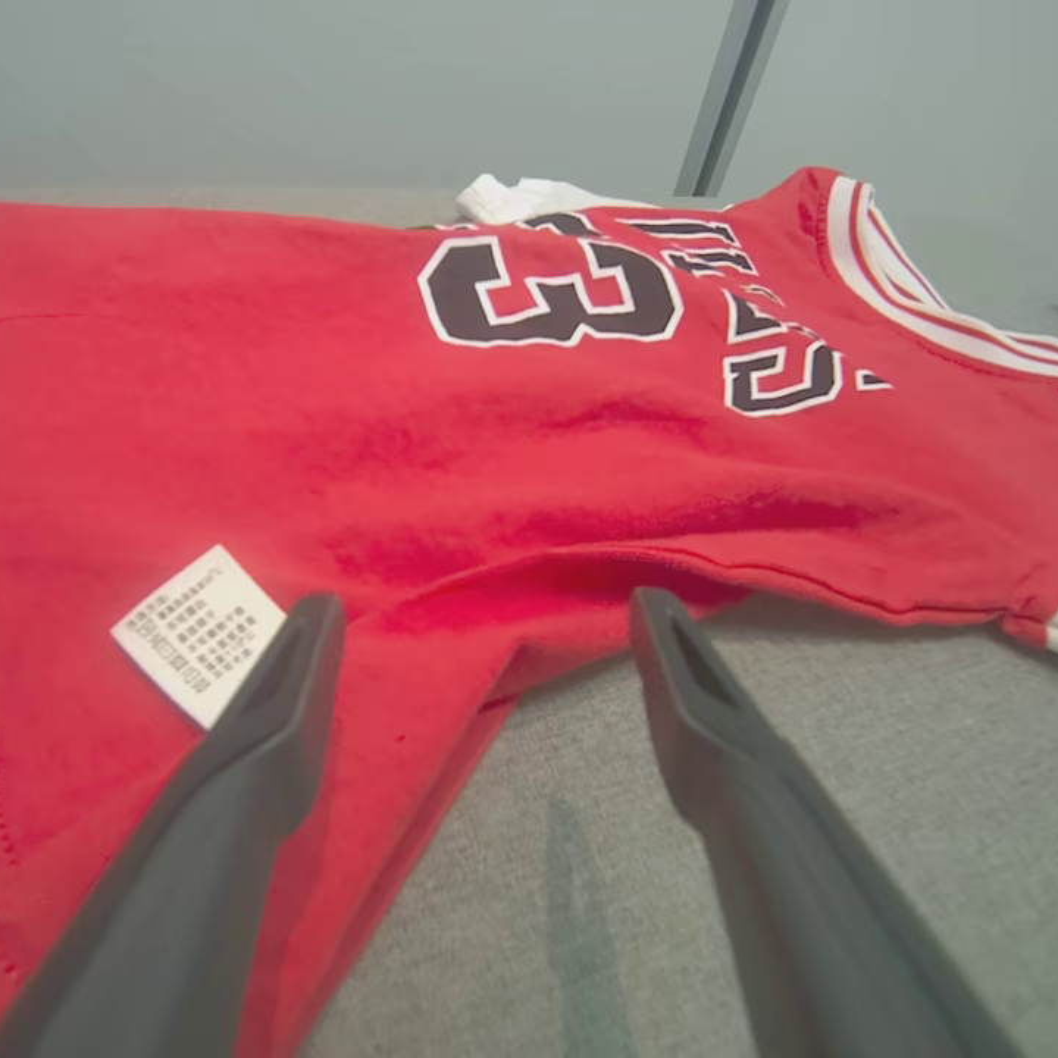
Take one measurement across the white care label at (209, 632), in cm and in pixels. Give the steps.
True size ≈ 2.5 cm
Edges: (156, 682), (258, 587)
Size in pixels = sqrt((258 - 156)^2 + (682 - 587)^2) = 139 px
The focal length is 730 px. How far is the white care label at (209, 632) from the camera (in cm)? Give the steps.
Depth = focal length * true size / size in pixels = 730 * 2.5 / 139 = 13.1 cm
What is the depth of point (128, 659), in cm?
13.5
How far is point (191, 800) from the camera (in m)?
0.069
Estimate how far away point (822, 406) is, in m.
0.224
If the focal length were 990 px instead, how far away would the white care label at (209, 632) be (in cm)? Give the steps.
Depth = focal length * true size / size in pixels = 990 * 2.5 / 139 = 17.8 cm
